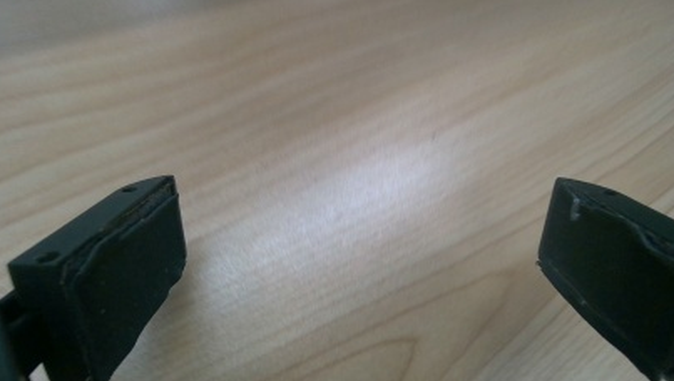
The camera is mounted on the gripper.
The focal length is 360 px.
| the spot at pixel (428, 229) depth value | 11.7 centimetres. |
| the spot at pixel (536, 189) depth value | 13.1 centimetres. |
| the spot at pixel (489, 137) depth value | 14.0 centimetres. |
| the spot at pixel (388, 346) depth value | 9.8 centimetres. |
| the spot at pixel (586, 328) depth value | 10.9 centimetres. |
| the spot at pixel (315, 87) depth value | 13.9 centimetres. |
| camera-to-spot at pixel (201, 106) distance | 12.8 centimetres. |
